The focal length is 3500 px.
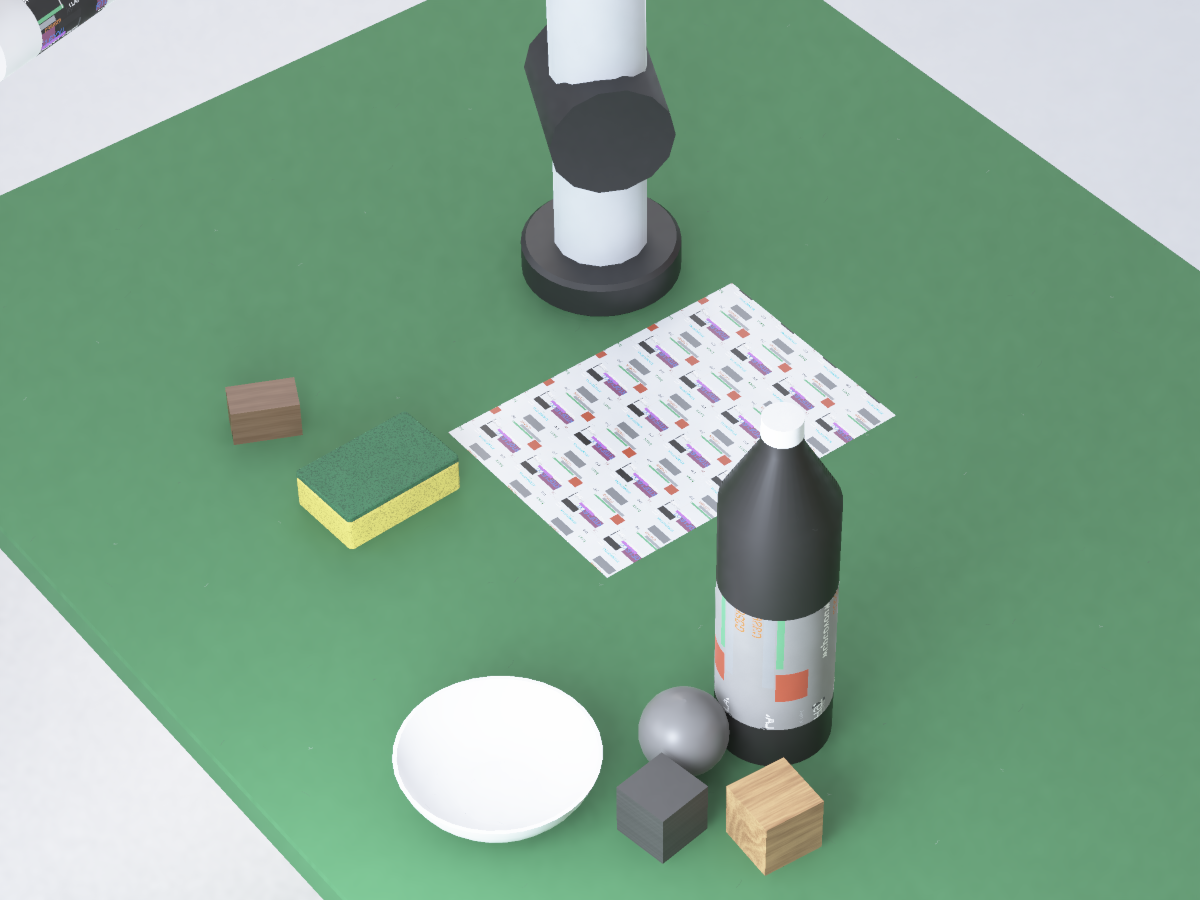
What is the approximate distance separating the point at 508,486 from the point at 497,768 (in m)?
0.301

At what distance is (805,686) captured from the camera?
2518 millimetres

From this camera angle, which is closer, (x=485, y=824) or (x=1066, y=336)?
(x=485, y=824)

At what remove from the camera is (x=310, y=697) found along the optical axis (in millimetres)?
2626

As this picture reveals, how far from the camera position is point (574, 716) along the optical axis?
2557mm

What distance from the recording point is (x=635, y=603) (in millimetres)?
2693

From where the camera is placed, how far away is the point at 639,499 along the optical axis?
2.775 metres

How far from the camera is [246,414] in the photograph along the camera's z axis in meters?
2.807

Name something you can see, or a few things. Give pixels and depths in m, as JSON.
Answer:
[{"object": "block", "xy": [662, 807], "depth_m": 2.483}, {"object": "ball", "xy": [685, 728], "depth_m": 2.519}]

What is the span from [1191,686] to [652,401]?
1.683 ft

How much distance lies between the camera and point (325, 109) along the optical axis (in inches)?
123.75

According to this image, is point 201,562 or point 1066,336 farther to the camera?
point 1066,336

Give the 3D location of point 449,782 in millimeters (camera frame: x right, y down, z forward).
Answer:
(-110, 243, 2557)

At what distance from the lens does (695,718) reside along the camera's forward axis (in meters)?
2.521

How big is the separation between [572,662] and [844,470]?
300 millimetres

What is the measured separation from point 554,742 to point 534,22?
90.4 centimetres

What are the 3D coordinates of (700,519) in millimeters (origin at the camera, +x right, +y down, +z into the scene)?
(79, 55, 2758)

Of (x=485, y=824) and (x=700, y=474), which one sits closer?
(x=485, y=824)
